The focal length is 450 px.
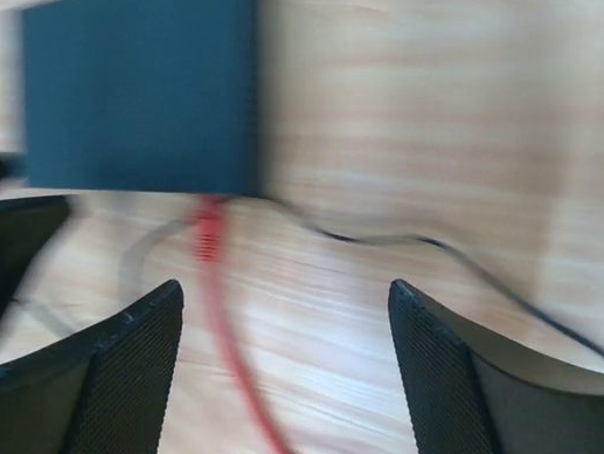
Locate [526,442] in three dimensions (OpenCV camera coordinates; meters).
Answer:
(0.033, 0.032, 0.066)

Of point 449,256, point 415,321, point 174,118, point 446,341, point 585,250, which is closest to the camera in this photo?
point 446,341

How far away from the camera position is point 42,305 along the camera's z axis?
29.4cm

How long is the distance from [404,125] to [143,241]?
0.504 feet

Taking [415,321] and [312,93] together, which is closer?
[415,321]

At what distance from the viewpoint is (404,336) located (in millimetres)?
135

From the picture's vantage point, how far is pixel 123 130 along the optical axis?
215 millimetres

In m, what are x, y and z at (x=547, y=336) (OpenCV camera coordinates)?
(0.090, 0.040, 0.166)

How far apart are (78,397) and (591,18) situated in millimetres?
185

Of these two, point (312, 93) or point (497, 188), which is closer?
point (497, 188)

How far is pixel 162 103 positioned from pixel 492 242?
151 millimetres

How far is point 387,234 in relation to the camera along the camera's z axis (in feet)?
0.62

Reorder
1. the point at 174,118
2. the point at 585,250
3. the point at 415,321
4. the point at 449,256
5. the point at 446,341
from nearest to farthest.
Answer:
the point at 446,341 → the point at 415,321 → the point at 585,250 → the point at 449,256 → the point at 174,118

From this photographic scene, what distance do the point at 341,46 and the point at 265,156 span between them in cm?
5.7

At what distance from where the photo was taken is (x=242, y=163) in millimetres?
190

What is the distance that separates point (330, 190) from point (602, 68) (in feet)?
0.35

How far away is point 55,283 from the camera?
11.26 inches

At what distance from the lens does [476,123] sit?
6.73 inches

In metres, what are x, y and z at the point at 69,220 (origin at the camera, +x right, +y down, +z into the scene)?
(-0.106, -0.003, 0.202)

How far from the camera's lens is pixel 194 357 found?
0.788 ft

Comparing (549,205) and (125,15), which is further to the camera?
(125,15)

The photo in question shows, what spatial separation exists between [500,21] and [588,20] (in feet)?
0.09

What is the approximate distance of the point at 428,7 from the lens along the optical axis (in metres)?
0.17
